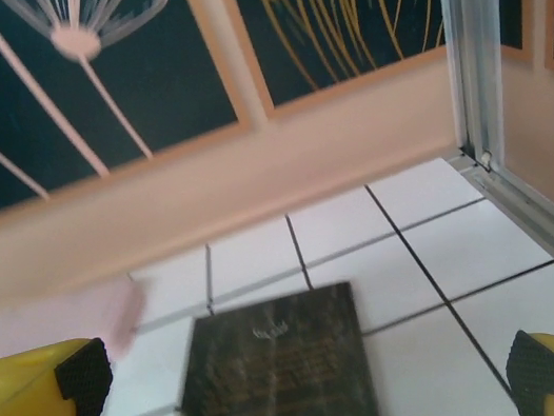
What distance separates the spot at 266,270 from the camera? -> 429 millimeters.
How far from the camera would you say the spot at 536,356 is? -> 80 millimeters.
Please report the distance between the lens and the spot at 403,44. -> 454 millimeters.
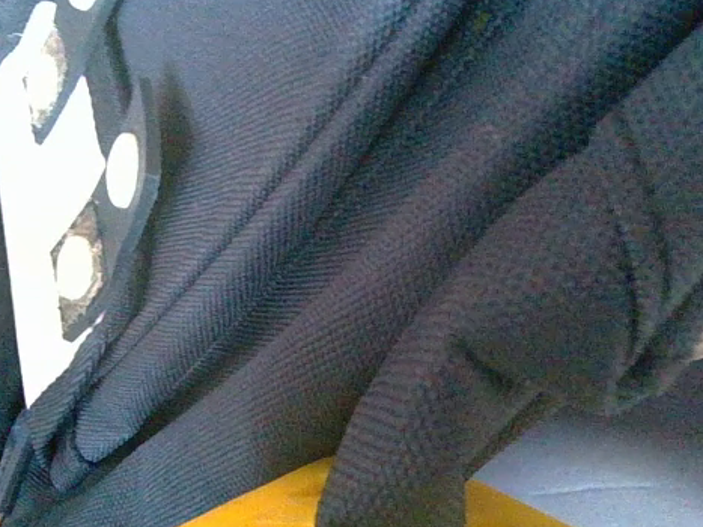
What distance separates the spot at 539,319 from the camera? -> 61 millimeters.
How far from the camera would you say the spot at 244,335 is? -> 107 millimeters.
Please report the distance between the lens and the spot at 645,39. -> 65 millimeters.
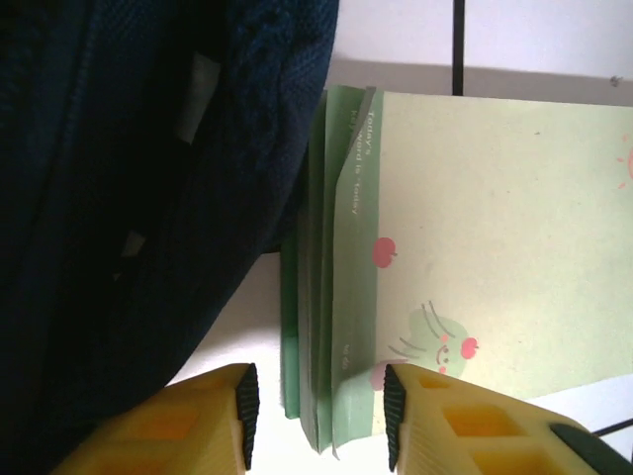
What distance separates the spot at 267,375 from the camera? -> 113 millimeters.
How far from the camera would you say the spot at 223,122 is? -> 66 millimeters.
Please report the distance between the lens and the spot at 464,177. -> 103 millimeters.
